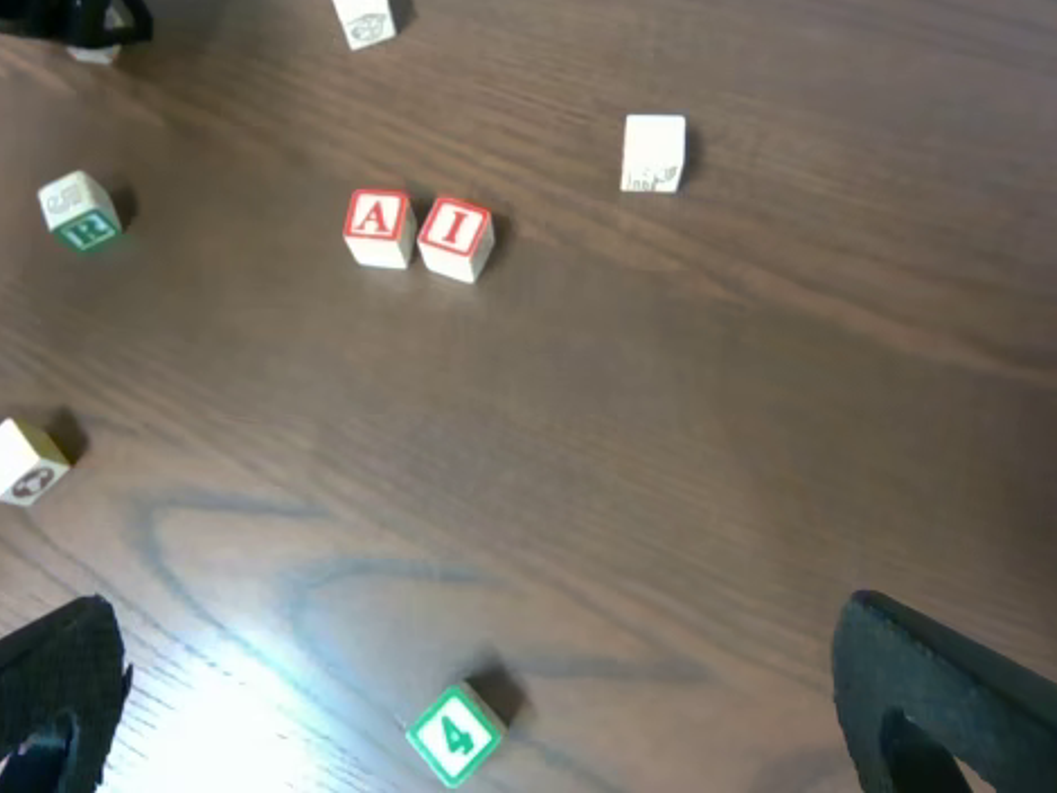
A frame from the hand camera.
Can you estimate how wide the stray block @ [656, 131] actually is?
Answer: approximately 1.2 inches
Let me know the depth of the stray block @ [656, 131].
Answer: approximately 15.0 inches
